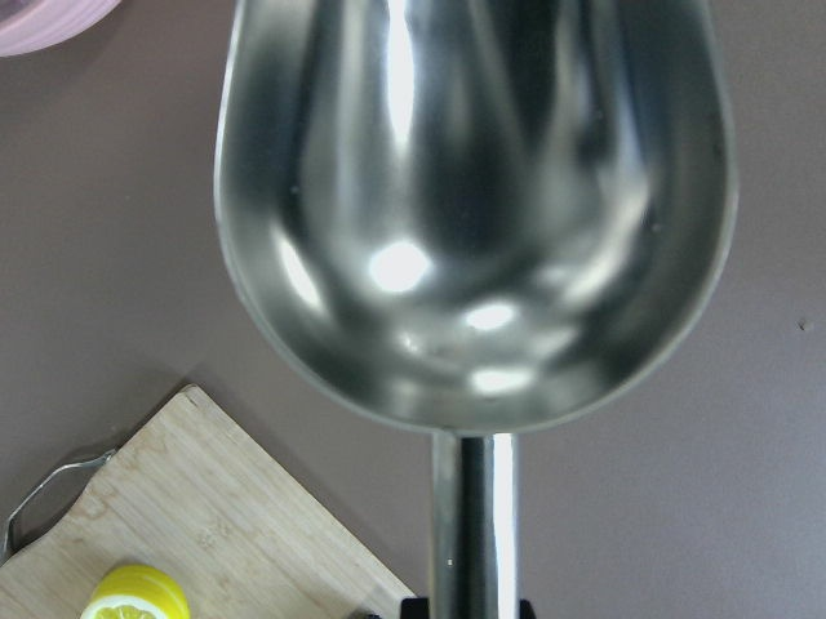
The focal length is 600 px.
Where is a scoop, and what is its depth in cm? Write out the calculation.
Position in the image: (474, 194)
Endpoints: (248, 309), (701, 309)
Size in the image = 701 − 248 = 453 px
Actual size ≈ 8.8 cm
Distance from the camera = focal length × actual size ÷ size in the image = 600 × 8.8 ÷ 453 = 11.7 cm
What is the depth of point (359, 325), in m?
0.114
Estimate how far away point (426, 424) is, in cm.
10.9
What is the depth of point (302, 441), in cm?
34.9
